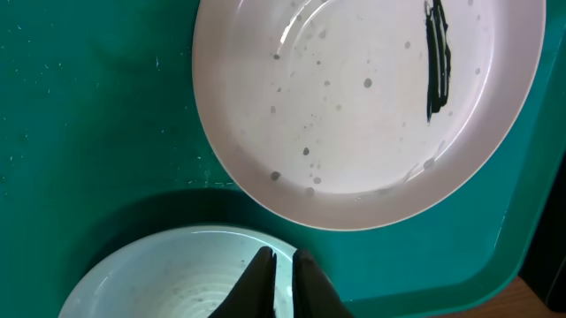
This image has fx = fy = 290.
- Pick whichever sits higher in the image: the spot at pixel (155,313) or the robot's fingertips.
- the robot's fingertips
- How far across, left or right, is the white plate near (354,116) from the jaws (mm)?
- 42 mm to the right
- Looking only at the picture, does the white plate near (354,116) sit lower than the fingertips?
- no
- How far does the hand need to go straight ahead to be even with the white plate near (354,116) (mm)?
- 94 mm
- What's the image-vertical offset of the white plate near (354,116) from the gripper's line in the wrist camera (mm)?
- 21 mm up
